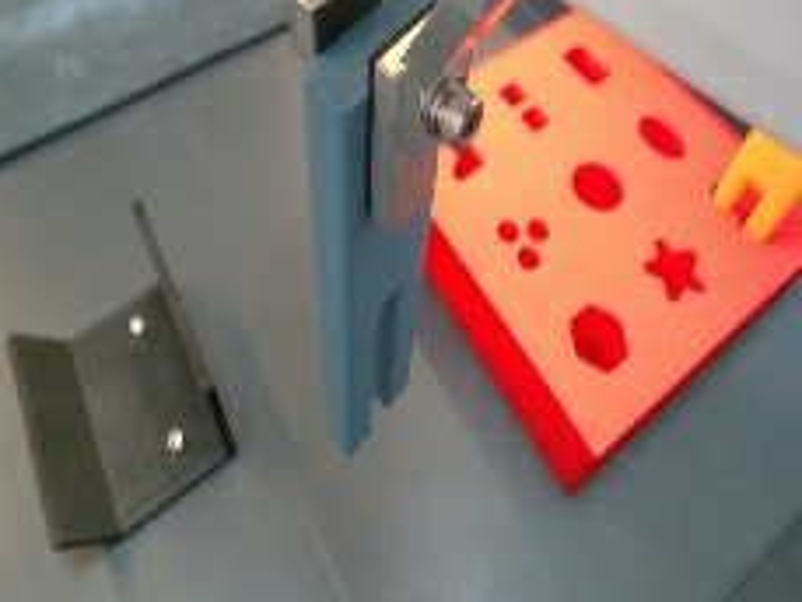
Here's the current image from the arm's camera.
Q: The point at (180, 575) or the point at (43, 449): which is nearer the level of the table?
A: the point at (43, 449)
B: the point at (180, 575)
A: B: the point at (180, 575)
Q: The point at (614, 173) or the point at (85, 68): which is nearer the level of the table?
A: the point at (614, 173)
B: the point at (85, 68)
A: B: the point at (85, 68)
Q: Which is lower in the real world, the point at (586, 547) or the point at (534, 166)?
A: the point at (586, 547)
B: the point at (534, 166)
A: A: the point at (586, 547)
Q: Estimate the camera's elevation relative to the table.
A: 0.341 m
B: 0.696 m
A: A: 0.341 m
